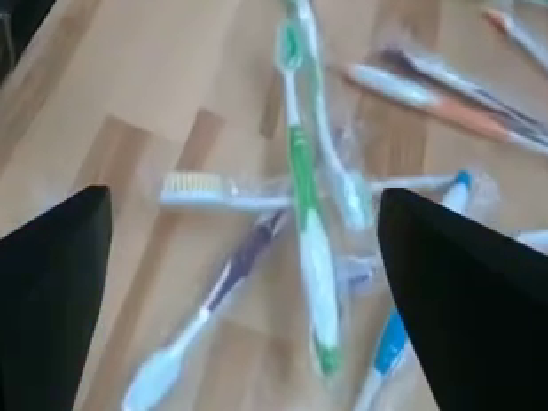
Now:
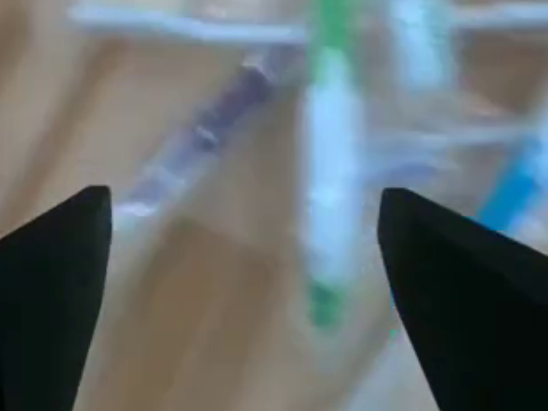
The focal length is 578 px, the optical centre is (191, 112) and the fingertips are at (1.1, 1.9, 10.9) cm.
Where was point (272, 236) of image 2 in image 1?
[281, 326]
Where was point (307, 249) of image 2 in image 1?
[313, 324]
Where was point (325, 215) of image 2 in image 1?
[319, 303]
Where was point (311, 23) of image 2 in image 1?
[293, 194]
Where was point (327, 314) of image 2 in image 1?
[328, 362]
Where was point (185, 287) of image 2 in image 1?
[235, 363]
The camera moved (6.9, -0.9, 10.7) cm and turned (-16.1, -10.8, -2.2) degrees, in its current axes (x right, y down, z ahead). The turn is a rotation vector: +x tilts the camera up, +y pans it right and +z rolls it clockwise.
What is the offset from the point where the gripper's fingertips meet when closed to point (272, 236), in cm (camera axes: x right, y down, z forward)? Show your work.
Same point in image 1: (281, 326)
Lens distortion: small
With the camera's turn undone = (281, 326) rotated by (16.1, 10.8, 2.2) degrees = (383, 165)
Disparity in x = 383 - 272 = 111 px
Pixels from centre = 383 - 191 = 192 px
Depth = (focal length * move right - pixels from centre * move ahead) / disparity = (578 * 6.9 - 192 * 10.7) / 111 = (3988.2 - 2054.4) / 111 = 1933.8 / 111 = 17.4 cm
Right of the camera = (x - centre x) * depth / focal length = (272 - 191) * 17.4 / 578 = 2.4 cm
Down from the camera = (y - centre y) * depth / focal length = (236 - 112) * 17.4 / 578 = 3.7 cm
From the fingertips = (right, down, depth) - fingertips = (2.4, 3.7, 17.4) - (1.1, 1.9, 10.9) = (1.3, 1.8, 6.5) cm
If I closed now, would that point be between the fingertips? no
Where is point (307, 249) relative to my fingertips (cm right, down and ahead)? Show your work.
Same point in image 1: (313, 324)
Lens distortion: small
With the camera's turn undone = (313, 324) rotated by (16.1, 10.8, 2.2) degrees = (417, 166)
Disparity in x = 417 - 307 = 110 px
Pixels from centre = 417 - 191 = 226 px
Depth = (focal length * move right - pixels from centre * move ahead) / disparity = (578 * 6.9 - 226 * 10.7) / 110 = (3988.2 - 2418.2) / 110 = 1570 / 110 = 14.3 cm
Right of the camera = (x - centre x) * depth / focal length = (307 - 191) * 14.3 / 578 = 2.9 cm
Down from the camera = (y - centre y) * depth / focal length = (249 - 112) * 14.3 / 578 = 3.4 cm
From the fingertips = (right, down, depth) - fingertips = (2.9, 3.4, 14.3) - (1.1, 1.9, 10.9) = (1.8, 1.5, 3.4) cm
If I closed now, would that point be between the fingertips? no
